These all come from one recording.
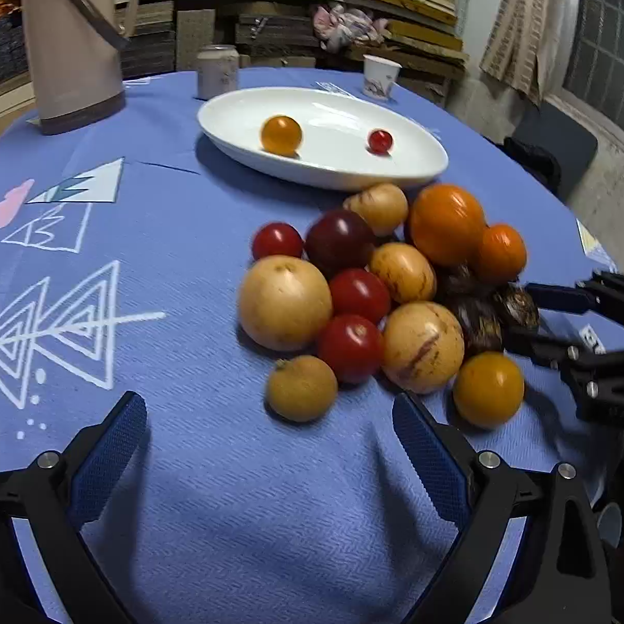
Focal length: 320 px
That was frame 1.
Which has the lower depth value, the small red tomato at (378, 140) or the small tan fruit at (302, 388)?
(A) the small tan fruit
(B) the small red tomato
A
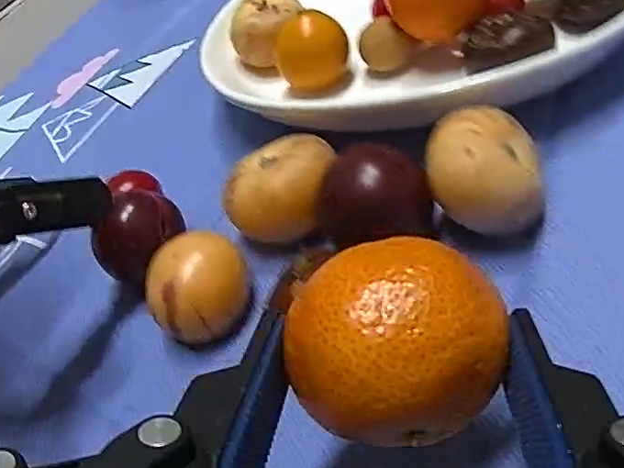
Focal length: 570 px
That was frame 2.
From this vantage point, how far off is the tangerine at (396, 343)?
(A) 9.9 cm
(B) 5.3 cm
A
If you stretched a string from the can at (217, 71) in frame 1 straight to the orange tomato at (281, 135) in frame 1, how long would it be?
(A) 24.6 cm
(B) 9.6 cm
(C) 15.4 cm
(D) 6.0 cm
A
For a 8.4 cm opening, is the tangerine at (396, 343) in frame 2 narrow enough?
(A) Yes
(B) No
A
